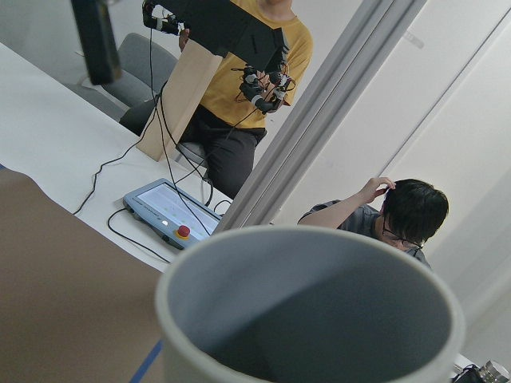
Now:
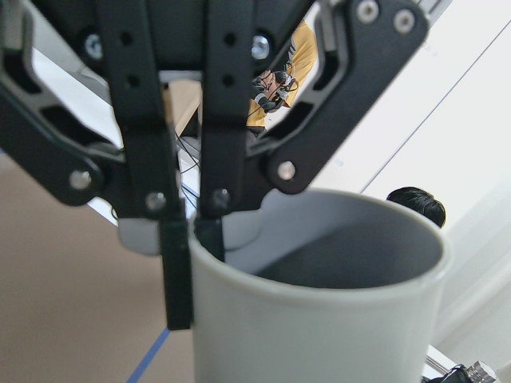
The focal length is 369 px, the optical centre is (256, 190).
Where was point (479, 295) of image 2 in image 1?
[493, 289]
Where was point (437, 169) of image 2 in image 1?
[444, 162]
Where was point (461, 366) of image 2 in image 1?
[473, 366]
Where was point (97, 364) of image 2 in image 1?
[85, 382]
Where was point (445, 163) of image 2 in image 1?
[452, 156]
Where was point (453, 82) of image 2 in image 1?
[455, 73]
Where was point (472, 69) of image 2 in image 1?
[474, 59]
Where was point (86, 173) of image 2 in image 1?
out of view
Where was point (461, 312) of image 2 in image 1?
[475, 307]
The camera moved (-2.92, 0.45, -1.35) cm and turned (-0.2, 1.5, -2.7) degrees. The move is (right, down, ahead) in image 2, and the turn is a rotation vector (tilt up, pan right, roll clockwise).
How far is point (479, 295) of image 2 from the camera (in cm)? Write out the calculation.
Match in image 1: (493, 289)
Lens distortion: small
Without the rotation = (493, 289) rotated by (0.2, -1.5, 2.7) degrees = (475, 297)
Shift in x = 475 - 479 = -4 px, too small to triangulate
Estimated depth ~ 212.9 cm
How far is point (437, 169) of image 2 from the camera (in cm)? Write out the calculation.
Match in image 1: (444, 162)
Lens distortion: small
Without the rotation = (444, 162) rotated by (0.2, -1.5, 2.7) degrees = (433, 170)
Shift in x = 433 - 437 = -4 px, too small to triangulate
Estimated depth ~ 234.2 cm
